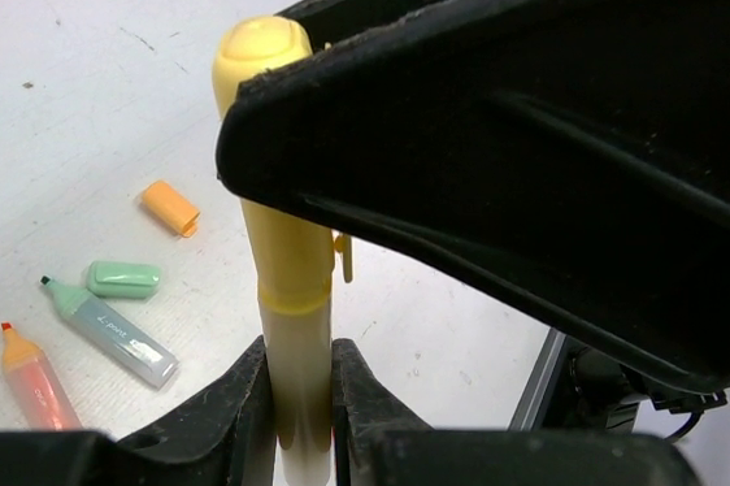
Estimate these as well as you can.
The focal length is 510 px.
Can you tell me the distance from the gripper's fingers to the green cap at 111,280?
It measures 23.6 cm.
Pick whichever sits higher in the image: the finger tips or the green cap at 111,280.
The green cap at 111,280 is higher in the image.
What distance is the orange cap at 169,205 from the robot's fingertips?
My estimate: 26.6 cm.
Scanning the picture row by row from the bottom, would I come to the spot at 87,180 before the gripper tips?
No.
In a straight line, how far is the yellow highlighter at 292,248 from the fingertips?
Distance is 7.1 cm.
